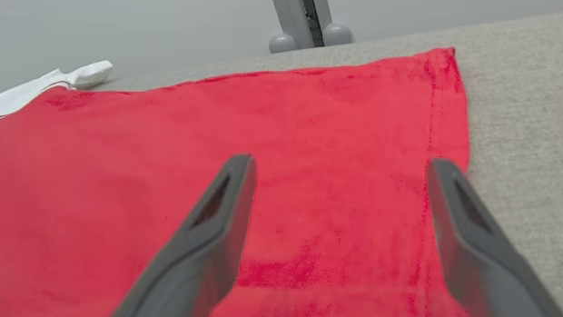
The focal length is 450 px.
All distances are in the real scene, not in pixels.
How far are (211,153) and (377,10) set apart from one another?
0.427m

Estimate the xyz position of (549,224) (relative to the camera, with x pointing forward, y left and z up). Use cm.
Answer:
(14.4, -9.3, -2.3)

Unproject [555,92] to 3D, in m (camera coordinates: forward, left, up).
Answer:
(0.197, -0.132, 0.032)

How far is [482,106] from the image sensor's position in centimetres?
20.4

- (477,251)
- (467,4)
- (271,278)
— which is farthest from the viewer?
(467,4)

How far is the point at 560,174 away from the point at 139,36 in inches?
24.14

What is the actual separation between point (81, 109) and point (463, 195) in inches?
11.33

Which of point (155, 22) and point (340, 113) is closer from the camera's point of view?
point (340, 113)

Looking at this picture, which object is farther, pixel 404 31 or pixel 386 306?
pixel 404 31

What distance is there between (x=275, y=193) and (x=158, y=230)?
51 millimetres

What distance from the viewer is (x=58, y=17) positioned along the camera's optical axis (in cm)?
65.9

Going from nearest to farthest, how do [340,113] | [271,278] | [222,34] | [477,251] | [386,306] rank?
[477,251], [386,306], [271,278], [340,113], [222,34]

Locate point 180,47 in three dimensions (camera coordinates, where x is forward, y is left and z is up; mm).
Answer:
(659, 143, 160)

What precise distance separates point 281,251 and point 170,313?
0.318 ft

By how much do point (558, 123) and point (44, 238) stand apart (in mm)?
234

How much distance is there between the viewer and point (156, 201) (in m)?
0.210

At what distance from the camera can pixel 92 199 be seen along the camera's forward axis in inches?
8.88

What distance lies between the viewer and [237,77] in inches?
11.27

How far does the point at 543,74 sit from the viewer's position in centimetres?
21.2

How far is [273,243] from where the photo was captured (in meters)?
0.171

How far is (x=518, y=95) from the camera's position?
0.202 metres

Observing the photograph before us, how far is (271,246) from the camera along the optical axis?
16.9 centimetres

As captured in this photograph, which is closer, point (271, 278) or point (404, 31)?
point (271, 278)
